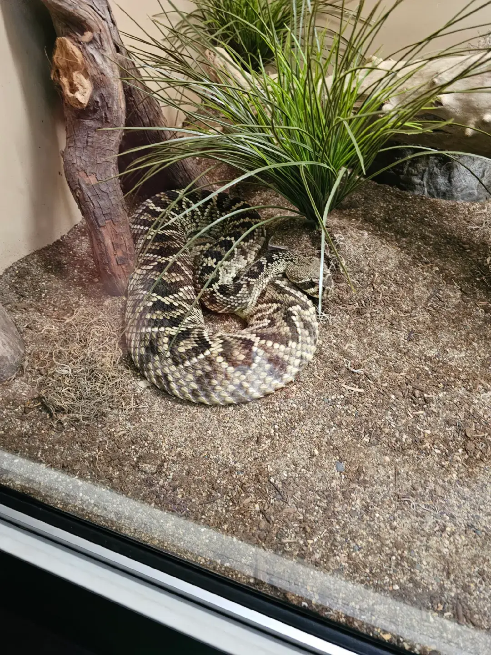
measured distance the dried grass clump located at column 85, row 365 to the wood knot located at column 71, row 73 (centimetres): 40
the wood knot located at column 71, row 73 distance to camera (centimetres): 76
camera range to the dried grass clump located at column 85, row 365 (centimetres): 75
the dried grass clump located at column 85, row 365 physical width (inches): 6
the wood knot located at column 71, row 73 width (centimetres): 5
